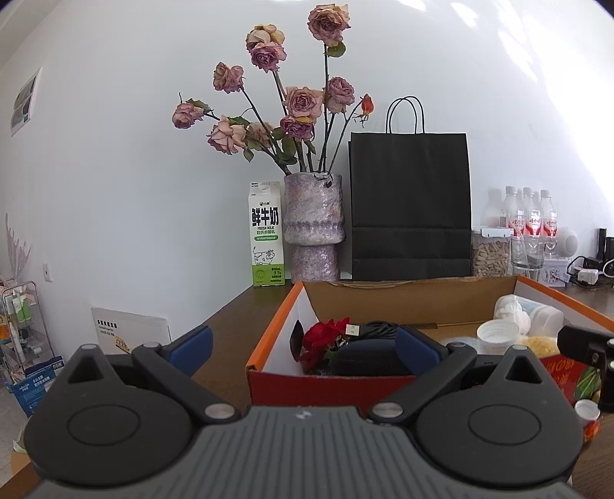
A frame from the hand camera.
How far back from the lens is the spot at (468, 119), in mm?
That's 572 mm.
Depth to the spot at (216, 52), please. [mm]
Roughly 651 mm from the viewpoint.
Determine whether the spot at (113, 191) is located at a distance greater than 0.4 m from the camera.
Yes
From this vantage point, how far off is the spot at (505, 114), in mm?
Somewhere near 546 mm.
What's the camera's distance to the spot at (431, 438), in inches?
Approximately 1.8 in.
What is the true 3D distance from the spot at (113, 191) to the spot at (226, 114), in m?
~0.475 m
